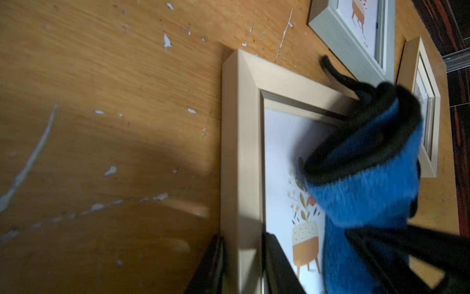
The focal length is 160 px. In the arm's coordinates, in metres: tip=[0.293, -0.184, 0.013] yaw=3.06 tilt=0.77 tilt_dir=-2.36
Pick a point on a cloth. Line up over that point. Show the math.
Cloth: at (364, 183)
Going straight down, the gripper lands at: (238, 239)
Error right in the image ≈ 0.066 m
Error up in the image ≈ 0.029 m
Image right, in the arm's axes = (cos(yaw), sin(yaw)) = (cos(3.06), sin(3.06)) = (-0.997, 0.082)
Image up, in the arm's axes = (-sin(yaw), cos(yaw)) = (-0.082, -0.997)
Move = error right * image right + error up * image up = 0.066 * (-0.997, 0.082) + 0.029 * (-0.082, -0.997) = (-0.068, -0.024) m
New position = tip + move = (0.293, -0.184) + (-0.068, -0.024) = (0.225, -0.208) m
Length of the move = sqrt((-0.068)^2 + (-0.024)^2) = 0.072 m
Lined up before moving (within 0.02 m)? 0.072 >= 0.02, so no
